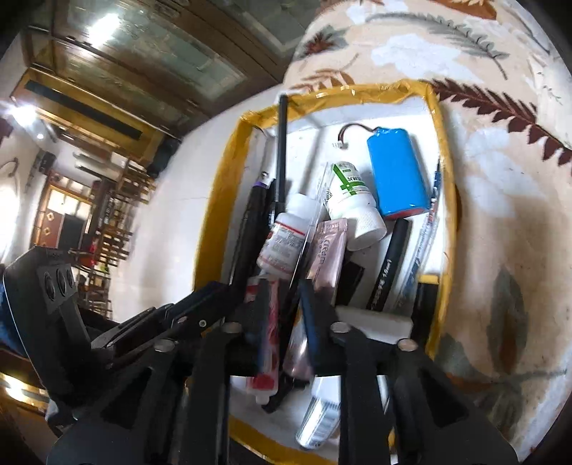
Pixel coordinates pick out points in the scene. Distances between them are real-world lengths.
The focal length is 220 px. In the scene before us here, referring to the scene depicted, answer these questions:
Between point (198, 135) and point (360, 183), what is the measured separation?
206.7 centimetres

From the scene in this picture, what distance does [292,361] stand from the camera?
0.394 feet

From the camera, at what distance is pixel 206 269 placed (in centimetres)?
19.1

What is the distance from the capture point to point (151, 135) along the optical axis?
6.657 ft

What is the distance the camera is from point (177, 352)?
0.064m

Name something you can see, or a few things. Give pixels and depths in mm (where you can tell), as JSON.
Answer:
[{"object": "black pen", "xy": [390, 265], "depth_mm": 129}, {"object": "blue battery", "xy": [398, 175], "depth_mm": 129}, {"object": "leaf-print blanket", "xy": [501, 179]}, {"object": "red-label bottle", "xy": [286, 243], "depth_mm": 152}, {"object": "white block", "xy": [372, 318], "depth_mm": 100}, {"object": "thin clear tube", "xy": [314, 221]}]

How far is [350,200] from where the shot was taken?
0.131 m

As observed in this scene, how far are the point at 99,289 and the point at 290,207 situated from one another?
4.283 meters

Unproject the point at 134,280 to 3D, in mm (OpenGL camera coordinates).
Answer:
(-1643, -509, -1984)

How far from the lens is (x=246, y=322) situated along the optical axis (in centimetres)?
8.4

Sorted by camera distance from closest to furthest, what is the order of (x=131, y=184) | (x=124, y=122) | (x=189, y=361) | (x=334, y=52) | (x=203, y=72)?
(x=189, y=361)
(x=334, y=52)
(x=203, y=72)
(x=124, y=122)
(x=131, y=184)

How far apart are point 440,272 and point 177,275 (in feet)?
4.771

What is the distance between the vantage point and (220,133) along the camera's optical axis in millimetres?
1476

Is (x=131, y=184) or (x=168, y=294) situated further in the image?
(x=131, y=184)

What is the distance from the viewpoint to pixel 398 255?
129mm

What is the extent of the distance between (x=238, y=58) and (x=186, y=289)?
1.425 meters

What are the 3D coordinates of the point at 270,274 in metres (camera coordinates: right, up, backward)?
(-0.010, -0.028, -0.155)

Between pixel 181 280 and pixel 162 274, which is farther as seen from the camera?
pixel 162 274
